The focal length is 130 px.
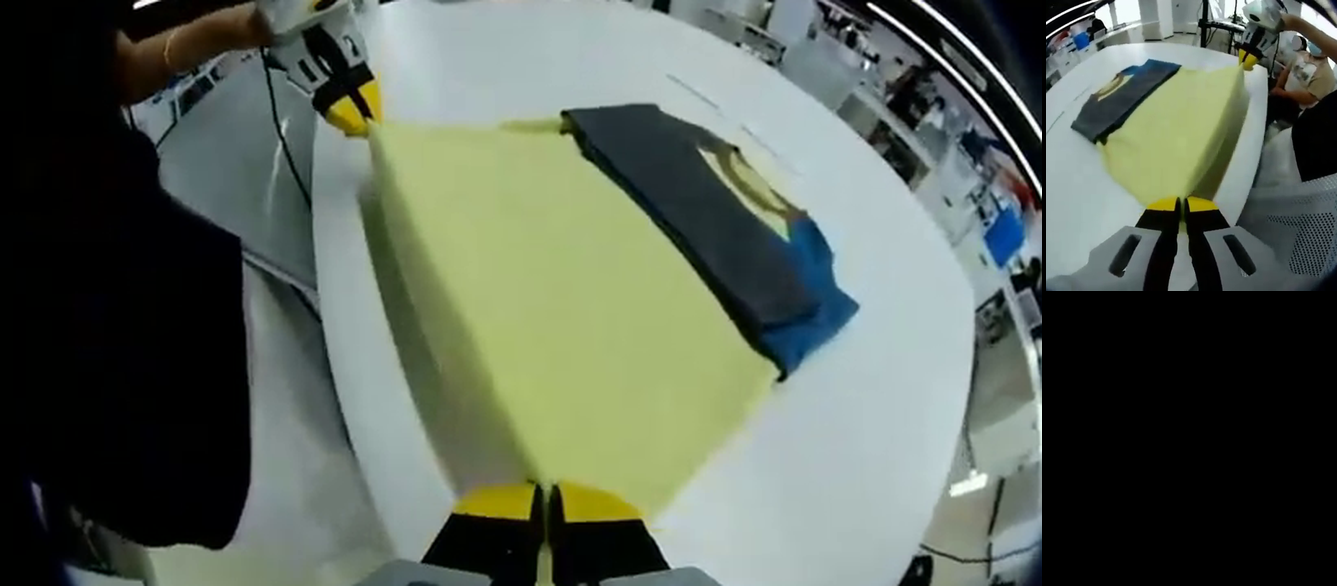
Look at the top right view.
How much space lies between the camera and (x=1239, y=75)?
0.803 feet

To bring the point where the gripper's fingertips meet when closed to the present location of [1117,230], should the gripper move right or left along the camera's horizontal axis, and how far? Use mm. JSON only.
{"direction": "left", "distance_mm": 96}

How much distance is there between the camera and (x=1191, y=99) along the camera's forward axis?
0.25 m

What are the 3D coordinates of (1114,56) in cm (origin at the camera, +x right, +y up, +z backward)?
(-41.1, 49.5, -48.6)

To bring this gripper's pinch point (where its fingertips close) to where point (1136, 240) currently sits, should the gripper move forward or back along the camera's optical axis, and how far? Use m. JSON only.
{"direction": "back", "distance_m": 0.073}

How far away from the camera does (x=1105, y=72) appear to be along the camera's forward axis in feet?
1.23

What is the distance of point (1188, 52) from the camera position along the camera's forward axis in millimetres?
450

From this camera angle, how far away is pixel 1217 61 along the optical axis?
1.329 feet

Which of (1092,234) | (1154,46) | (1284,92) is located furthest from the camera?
(1284,92)

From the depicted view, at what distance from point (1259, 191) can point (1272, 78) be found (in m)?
1.10

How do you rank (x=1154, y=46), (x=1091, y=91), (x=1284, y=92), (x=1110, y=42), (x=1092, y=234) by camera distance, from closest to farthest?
(x=1092, y=234) < (x=1091, y=91) < (x=1154, y=46) < (x=1284, y=92) < (x=1110, y=42)

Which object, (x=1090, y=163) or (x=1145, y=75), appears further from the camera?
(x=1145, y=75)

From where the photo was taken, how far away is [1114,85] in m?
0.31

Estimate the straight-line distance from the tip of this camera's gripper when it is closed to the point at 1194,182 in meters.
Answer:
0.02

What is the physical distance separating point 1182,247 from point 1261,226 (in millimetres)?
117

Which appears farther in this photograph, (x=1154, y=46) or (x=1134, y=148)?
(x=1154, y=46)

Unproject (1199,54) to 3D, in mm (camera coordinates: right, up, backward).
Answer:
(42, 380, -441)

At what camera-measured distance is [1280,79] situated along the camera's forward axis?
0.75 m

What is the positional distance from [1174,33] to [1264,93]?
17.138 feet

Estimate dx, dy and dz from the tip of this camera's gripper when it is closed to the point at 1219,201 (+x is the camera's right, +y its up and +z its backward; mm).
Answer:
(55, -35, -50)

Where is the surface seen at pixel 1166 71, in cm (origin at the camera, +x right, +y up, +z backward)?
(-7.1, 22.1, -33.3)

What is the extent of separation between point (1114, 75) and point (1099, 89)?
8.1 cm

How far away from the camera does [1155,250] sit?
44 millimetres

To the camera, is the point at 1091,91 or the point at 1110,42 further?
the point at 1110,42

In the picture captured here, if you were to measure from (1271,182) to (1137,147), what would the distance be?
0.24 meters

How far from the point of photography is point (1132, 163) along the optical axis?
0.620 ft

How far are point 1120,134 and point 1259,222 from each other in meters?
0.29
